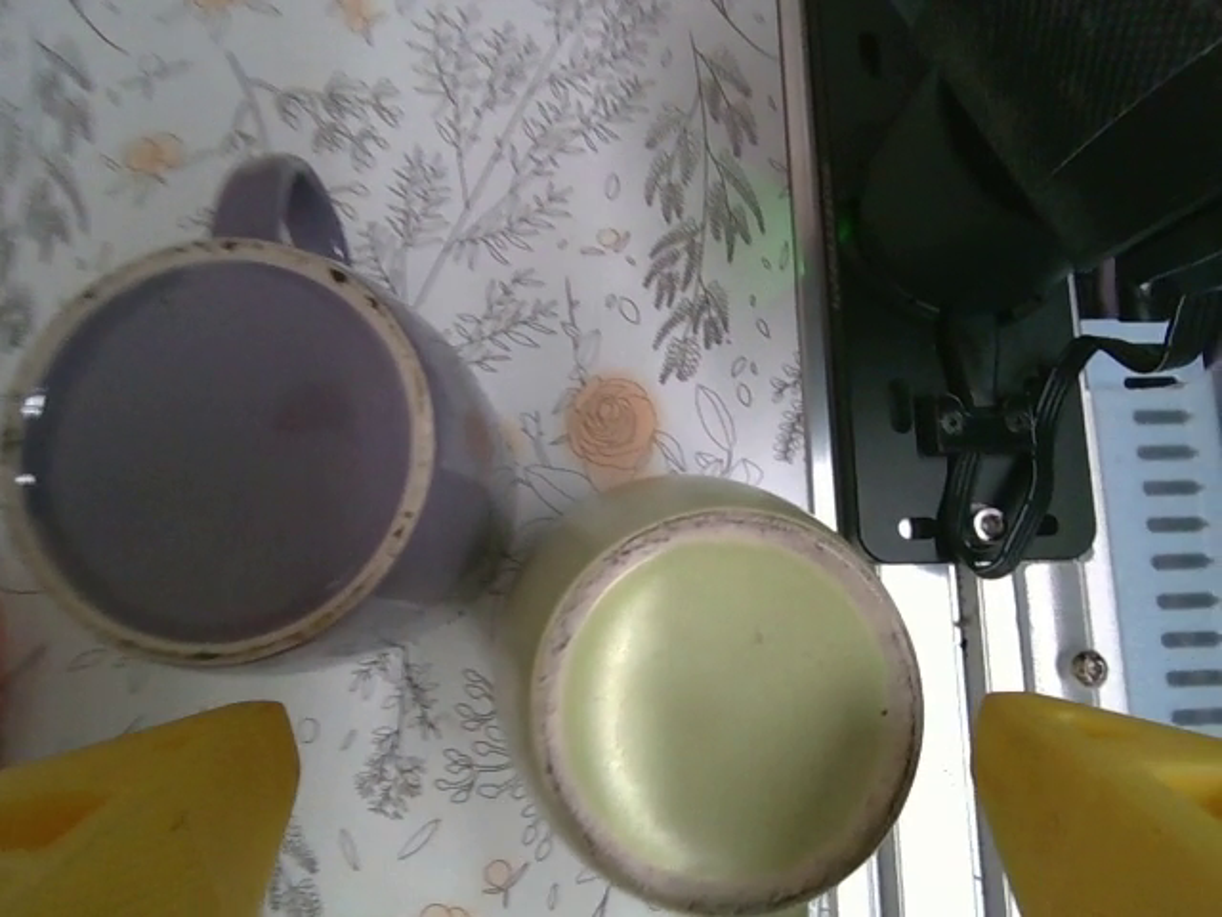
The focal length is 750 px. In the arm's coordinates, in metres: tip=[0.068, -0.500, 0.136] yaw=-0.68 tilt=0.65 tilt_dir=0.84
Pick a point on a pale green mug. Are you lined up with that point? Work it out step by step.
Pale green mug: at (716, 717)
Going straight down, the gripper lands at: (628, 717)
Error right in the image ≈ 0.013 m
Error up in the image ≈ 0.000 m
Image right, in the arm's axes = (cos(yaw), sin(yaw)) = (cos(-0.68), sin(-0.68)) = (0.778, -0.629)
Image up, in the arm's axes = (-sin(yaw), cos(yaw)) = (0.629, 0.778)
Move = error right * image right + error up * image up = 0.013 * (0.778, -0.629) + 0.000 * (0.629, 0.778) = (0.010, -0.008) m
Target = tip + move = (0.068, -0.500) + (0.010, -0.008) = (0.078, -0.508) m
Distance to move = sqrt(0.010^2 + (-0.008)^2) = 0.013 m
Lined up (within 0.02 m)? 0.013 < 0.02, so yes
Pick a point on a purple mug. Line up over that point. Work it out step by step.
Purple mug: at (220, 459)
Going straight down, the gripper lands at: (628, 717)
Error right in the image ≈ -0.068 m
Error up in the image ≈ 0.041 m
Image right, in the arm's axes = (cos(yaw), sin(yaw)) = (cos(-0.68), sin(-0.68)) = (0.778, -0.629)
Image up, in the arm's axes = (-sin(yaw), cos(yaw)) = (0.629, 0.778)
Move = error right * image right + error up * image up = -0.068 * (0.778, -0.629) + 0.041 * (0.629, 0.778) = (-0.027, 0.075) m
Target = tip + move = (0.068, -0.500) + (-0.027, 0.075) = (0.041, -0.425) m
Distance to move = sqrt((-0.027)^2 + 0.075^2) = 0.080 m
Lined up before moving (within 0.02 m)? 0.080 >= 0.02, so no
